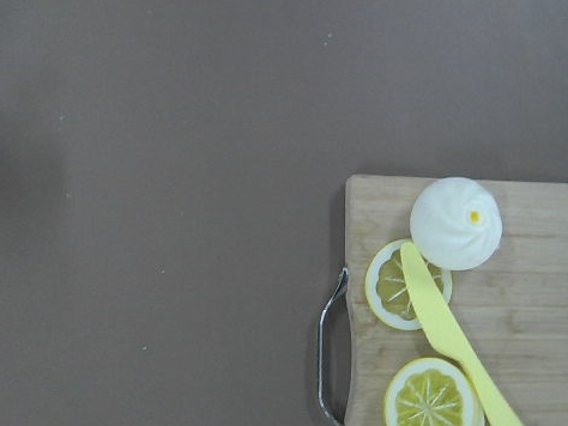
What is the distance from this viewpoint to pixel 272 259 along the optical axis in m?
0.373

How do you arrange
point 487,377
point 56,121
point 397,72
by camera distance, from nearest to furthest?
point 487,377 → point 56,121 → point 397,72

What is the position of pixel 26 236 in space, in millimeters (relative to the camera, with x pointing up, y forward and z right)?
(-15, 359, -162)

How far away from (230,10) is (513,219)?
25.1 cm

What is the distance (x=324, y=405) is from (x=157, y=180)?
18.3cm

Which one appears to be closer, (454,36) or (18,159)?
(18,159)

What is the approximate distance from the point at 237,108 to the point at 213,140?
0.098 ft

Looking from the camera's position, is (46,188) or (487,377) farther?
(46,188)

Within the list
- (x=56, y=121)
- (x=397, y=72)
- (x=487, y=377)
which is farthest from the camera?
(x=397, y=72)

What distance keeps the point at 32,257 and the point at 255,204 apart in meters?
0.144

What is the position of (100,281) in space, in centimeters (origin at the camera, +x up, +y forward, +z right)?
(-4.3, 35.8, -11.6)

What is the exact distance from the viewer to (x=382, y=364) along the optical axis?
0.342m

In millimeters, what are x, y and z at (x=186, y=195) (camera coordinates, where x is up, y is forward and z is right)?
(12, 376, -65)

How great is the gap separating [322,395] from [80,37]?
0.294 m

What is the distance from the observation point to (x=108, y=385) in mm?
345

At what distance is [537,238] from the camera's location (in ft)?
1.219

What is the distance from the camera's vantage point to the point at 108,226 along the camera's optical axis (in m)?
0.366

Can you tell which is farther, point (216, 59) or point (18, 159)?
point (216, 59)

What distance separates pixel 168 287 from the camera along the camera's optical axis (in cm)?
36.1

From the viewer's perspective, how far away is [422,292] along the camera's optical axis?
1.119 feet

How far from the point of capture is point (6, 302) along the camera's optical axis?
349 millimetres

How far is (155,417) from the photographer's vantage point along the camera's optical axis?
344 mm

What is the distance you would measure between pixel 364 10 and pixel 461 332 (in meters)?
0.250
